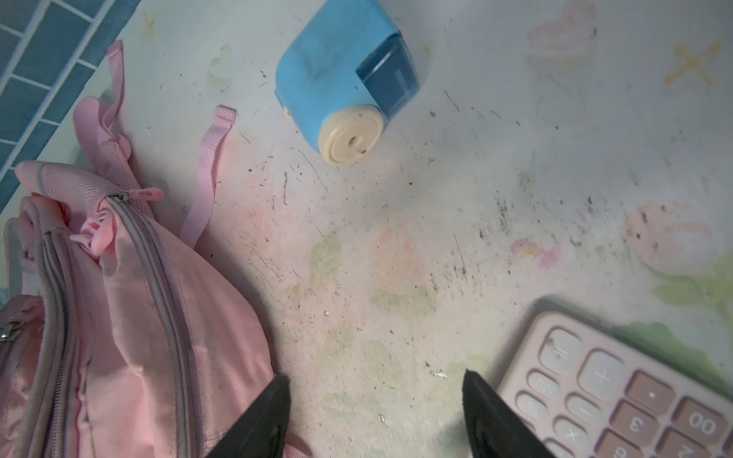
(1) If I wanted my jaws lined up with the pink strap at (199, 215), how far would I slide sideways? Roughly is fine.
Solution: 18 centimetres to the left
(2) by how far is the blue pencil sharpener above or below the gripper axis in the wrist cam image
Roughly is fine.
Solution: 10 centimetres up
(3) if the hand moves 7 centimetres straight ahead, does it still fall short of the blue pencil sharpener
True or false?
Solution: true
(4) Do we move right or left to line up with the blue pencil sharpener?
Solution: left
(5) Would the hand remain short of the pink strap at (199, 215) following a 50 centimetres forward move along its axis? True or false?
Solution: false
